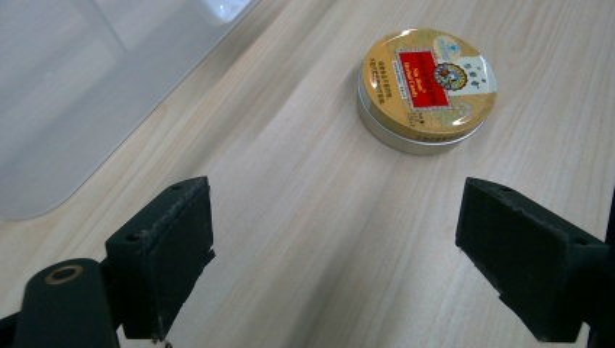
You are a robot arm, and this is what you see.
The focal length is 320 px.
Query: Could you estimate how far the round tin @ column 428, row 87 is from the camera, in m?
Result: approximately 0.161 m
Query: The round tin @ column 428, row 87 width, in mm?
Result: approximately 69 mm
